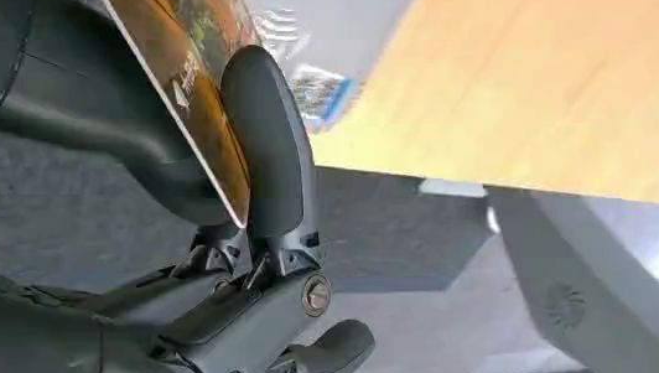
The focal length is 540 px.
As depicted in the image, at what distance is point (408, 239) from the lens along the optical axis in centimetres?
192.4

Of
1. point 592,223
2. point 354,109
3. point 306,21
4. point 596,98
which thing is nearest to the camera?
point 306,21

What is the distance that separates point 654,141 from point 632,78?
0.089 m

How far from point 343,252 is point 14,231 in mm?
1004

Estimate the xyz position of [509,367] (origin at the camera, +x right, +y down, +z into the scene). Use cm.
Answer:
(98.4, 99.8, 311.1)

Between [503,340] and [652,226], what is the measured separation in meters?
0.890

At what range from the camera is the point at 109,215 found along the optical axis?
52.90 inches

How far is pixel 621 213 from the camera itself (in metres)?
2.418

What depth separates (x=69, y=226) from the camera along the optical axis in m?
1.311

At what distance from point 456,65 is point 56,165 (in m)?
1.121

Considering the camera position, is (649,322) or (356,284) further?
(356,284)

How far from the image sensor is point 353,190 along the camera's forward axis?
63.35 inches

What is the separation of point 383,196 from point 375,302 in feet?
2.073

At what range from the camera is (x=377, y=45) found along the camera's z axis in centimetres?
22.4

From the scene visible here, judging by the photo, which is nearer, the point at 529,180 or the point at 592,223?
the point at 529,180

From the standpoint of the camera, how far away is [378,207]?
1.720m

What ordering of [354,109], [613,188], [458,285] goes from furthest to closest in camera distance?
[458,285], [613,188], [354,109]

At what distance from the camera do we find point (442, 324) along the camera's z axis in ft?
8.177

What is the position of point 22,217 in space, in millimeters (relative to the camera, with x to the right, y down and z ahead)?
(-742, 76, 1229)

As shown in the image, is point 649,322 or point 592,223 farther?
point 592,223

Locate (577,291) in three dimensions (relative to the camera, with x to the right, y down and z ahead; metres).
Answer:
(0.569, 0.242, 1.308)

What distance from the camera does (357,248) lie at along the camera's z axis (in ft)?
6.031

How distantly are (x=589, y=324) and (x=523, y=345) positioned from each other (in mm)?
1890
